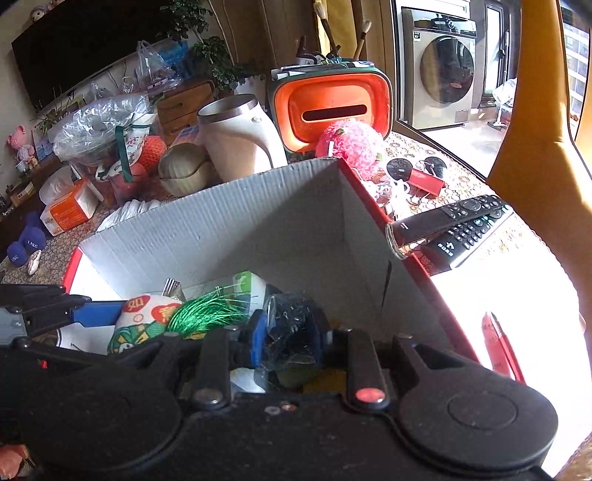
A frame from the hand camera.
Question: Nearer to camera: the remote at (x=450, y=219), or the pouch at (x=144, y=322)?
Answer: The pouch.

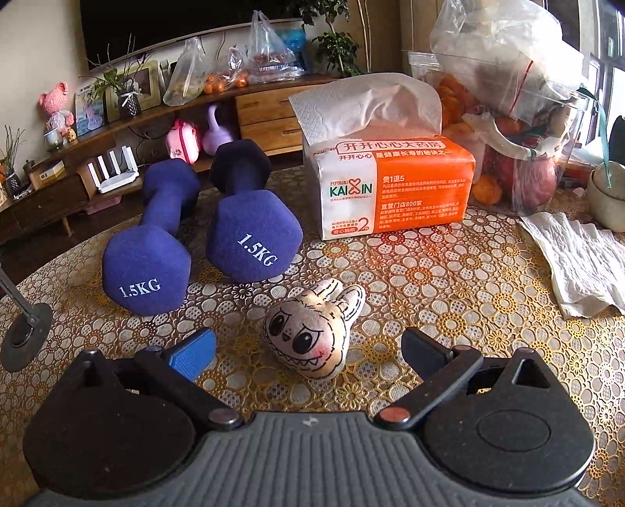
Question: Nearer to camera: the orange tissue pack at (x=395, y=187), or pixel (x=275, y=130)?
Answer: The orange tissue pack at (x=395, y=187).

